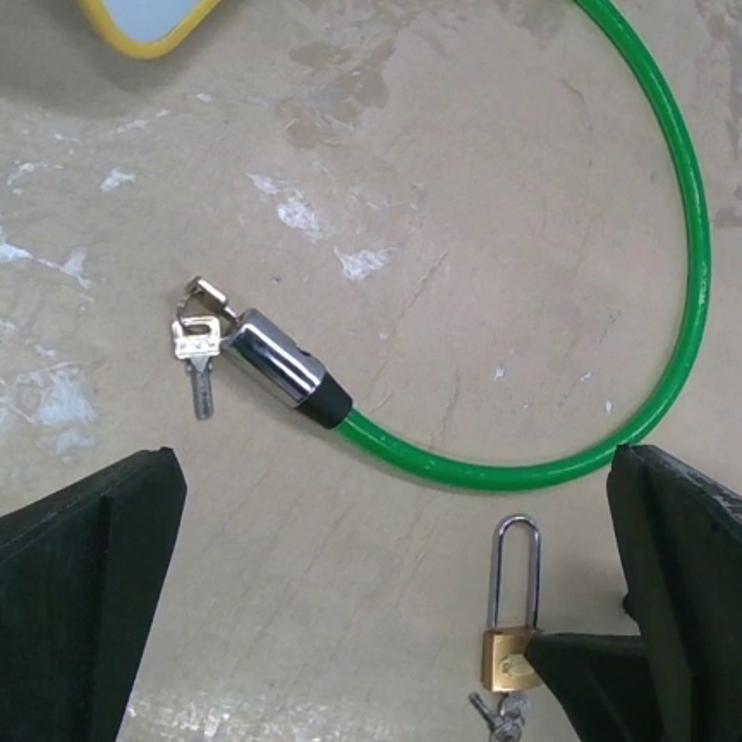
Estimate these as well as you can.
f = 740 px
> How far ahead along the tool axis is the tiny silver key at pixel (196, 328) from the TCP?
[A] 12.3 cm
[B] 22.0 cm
[A]
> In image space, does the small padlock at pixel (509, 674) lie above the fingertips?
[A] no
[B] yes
[A]
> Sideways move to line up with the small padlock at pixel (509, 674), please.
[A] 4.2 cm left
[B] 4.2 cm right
[B]
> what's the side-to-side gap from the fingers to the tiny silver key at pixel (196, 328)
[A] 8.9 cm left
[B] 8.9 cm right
[A]
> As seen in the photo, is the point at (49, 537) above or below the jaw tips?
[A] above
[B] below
[B]
